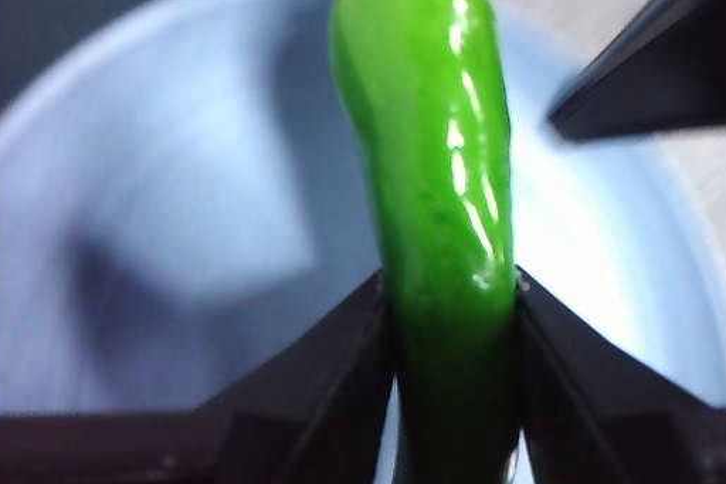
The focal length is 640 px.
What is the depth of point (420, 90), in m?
0.108
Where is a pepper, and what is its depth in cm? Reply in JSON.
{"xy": [431, 186], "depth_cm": 10.7}
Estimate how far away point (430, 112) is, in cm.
10.8
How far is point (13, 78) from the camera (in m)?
0.282
